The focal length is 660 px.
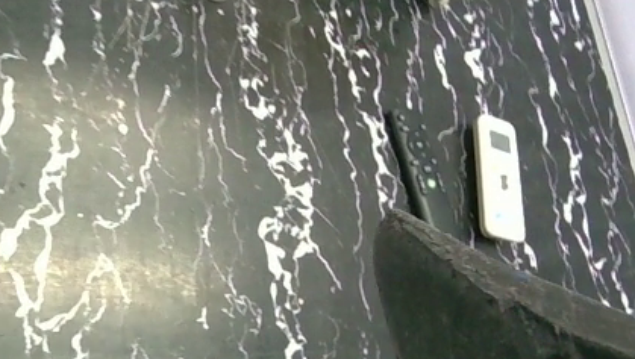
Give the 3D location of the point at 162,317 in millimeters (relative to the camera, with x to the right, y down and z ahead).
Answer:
(-117, 105, 489)

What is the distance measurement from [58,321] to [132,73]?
0.213m

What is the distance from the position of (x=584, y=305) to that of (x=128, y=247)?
428 millimetres

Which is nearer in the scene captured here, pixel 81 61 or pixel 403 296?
pixel 403 296

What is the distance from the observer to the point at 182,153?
53.9 centimetres

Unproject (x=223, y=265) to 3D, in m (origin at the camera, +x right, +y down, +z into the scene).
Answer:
(-0.077, 0.070, 0.531)

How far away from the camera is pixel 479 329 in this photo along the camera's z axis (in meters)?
0.105

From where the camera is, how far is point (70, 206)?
47.0 cm

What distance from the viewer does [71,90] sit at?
497mm

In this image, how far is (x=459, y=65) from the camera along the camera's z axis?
77.2cm

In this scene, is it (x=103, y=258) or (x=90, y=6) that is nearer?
(x=103, y=258)

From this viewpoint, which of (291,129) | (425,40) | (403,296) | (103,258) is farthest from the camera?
(425,40)

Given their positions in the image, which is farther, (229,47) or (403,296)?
(229,47)

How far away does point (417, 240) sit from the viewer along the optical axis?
13.0 centimetres

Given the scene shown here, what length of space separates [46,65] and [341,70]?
29.8 centimetres

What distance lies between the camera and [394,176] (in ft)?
2.187

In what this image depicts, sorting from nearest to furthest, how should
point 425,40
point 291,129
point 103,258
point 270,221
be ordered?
1. point 103,258
2. point 270,221
3. point 291,129
4. point 425,40

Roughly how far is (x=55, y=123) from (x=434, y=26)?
45.7 cm

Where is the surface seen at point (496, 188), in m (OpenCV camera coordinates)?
(0.175, 0.008, 0.709)

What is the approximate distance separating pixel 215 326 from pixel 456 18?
477 millimetres

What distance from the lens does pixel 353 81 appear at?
0.674m

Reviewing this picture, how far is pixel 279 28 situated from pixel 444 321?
0.553 m

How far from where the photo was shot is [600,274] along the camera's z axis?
0.794m
